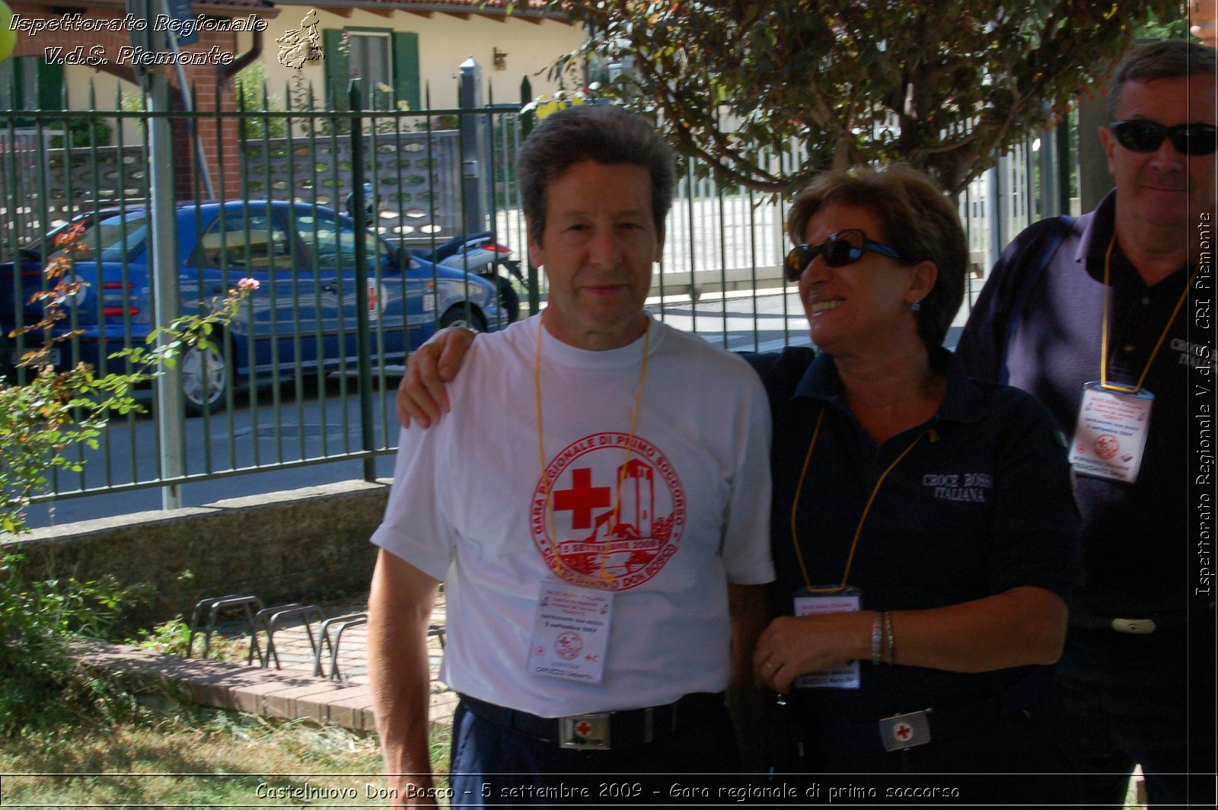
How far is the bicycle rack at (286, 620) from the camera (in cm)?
564.5
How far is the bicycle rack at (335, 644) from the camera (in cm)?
511.3
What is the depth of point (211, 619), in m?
5.75
